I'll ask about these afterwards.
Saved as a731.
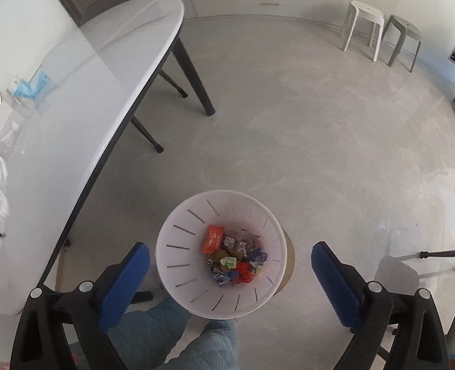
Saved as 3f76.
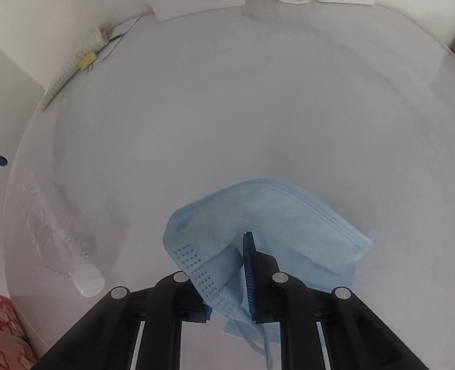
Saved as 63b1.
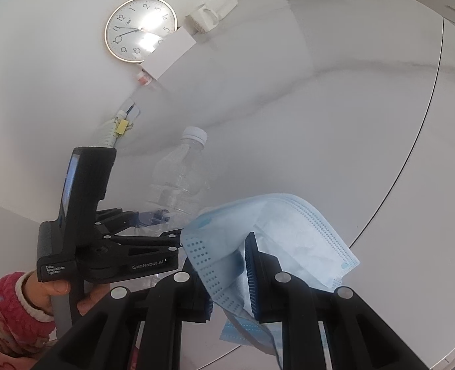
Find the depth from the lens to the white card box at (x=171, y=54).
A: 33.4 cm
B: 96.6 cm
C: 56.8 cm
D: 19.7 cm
C
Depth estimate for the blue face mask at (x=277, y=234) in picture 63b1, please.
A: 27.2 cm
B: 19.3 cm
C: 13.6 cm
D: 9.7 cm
C
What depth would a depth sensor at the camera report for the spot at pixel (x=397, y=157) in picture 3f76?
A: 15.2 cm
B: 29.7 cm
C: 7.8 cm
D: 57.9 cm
A
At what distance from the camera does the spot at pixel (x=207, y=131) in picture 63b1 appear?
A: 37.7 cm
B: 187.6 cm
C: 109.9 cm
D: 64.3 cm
A
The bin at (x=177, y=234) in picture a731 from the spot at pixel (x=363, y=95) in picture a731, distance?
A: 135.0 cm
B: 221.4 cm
A
